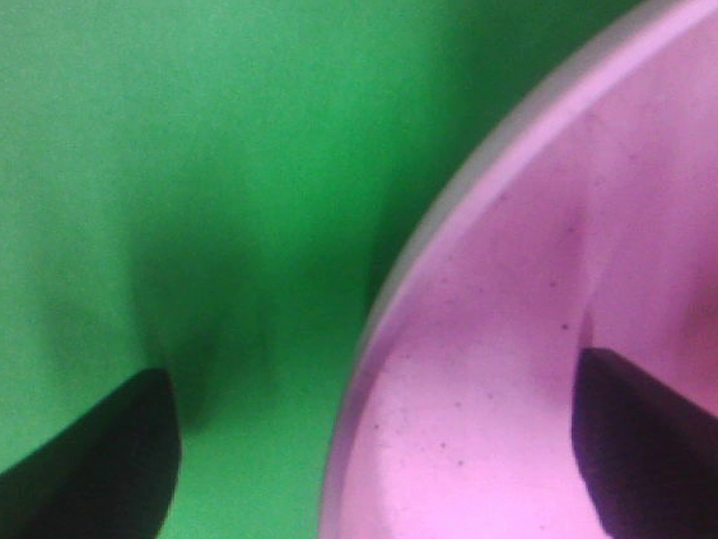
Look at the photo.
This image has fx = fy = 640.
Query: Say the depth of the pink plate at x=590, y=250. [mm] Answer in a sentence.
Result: I'd estimate 111 mm.
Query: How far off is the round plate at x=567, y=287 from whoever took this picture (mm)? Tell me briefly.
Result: 113 mm or so.
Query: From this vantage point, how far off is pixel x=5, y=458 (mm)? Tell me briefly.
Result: About 77 mm from the camera.
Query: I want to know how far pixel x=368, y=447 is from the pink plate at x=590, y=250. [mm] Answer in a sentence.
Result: The distance is about 54 mm.
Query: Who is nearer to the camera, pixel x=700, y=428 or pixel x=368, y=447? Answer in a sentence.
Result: That's pixel x=700, y=428.
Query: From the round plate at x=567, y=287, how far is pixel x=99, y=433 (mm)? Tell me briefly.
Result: roughly 79 mm
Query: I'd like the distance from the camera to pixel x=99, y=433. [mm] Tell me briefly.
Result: Approximately 93 mm.
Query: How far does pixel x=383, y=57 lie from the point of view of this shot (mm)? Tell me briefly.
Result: 99 mm or so.
